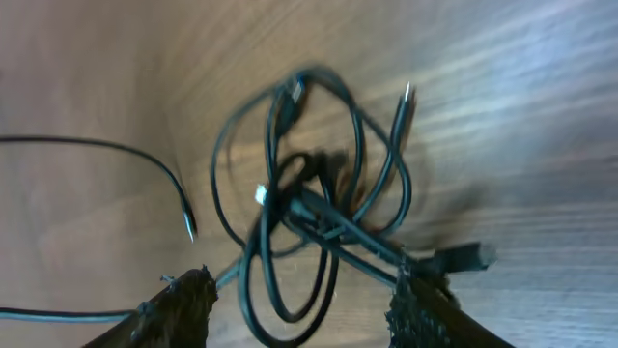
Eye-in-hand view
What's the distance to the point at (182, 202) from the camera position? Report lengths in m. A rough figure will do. 0.33 meters
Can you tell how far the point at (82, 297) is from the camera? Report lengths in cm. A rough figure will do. 57 centimeters
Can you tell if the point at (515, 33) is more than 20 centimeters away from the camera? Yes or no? no
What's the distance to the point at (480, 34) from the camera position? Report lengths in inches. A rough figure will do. 6 inches
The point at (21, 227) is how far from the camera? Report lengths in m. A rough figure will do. 0.71 meters
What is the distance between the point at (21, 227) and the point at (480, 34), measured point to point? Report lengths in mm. 938 millimeters
